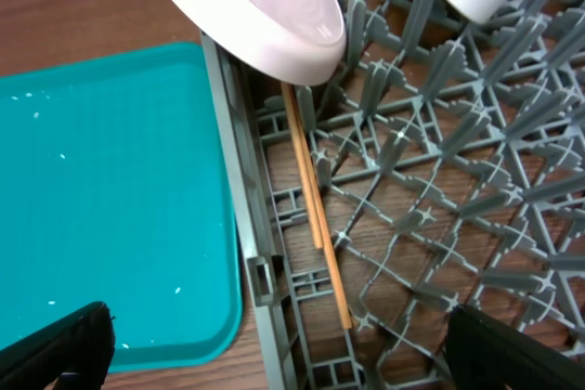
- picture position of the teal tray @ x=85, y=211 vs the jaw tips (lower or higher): higher
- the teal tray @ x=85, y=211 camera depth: 35 cm
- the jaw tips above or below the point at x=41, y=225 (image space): below
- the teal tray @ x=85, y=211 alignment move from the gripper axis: 19 cm to the left / 9 cm down
